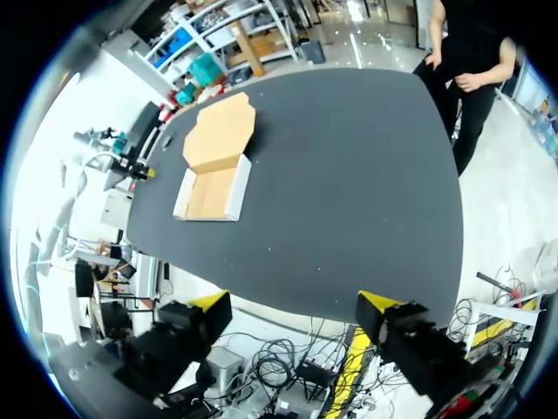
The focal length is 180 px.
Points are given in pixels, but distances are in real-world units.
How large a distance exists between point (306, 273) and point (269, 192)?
0.178 metres

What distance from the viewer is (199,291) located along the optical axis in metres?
1.271

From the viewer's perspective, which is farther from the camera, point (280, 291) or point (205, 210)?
point (205, 210)

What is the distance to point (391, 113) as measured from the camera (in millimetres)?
326

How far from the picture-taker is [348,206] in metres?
0.309

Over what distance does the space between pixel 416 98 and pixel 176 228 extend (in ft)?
2.500

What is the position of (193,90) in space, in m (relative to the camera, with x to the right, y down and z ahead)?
(-1.564, -2.123, 1.995)

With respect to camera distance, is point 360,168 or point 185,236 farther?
point 185,236

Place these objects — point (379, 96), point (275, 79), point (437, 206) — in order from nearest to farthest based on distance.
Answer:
1. point (437, 206)
2. point (379, 96)
3. point (275, 79)

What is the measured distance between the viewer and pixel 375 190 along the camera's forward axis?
0.299 metres

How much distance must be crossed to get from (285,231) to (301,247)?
4.2cm

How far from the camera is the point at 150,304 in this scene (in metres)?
1.416

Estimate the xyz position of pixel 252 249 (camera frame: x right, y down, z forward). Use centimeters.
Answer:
(-7.7, 4.9, 35.0)

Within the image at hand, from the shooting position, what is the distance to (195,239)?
41.2cm

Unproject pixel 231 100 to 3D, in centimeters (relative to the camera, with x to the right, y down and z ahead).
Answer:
(-15.8, -32.3, 38.0)

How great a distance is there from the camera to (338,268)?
0.946 ft

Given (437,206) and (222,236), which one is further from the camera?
(222,236)

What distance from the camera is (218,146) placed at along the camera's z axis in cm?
39.5

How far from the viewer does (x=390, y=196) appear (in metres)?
0.287

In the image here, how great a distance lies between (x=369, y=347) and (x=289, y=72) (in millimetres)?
2800

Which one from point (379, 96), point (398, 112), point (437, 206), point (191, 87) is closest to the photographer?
point (437, 206)

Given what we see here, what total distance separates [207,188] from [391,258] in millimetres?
452

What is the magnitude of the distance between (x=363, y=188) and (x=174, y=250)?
49.3 centimetres
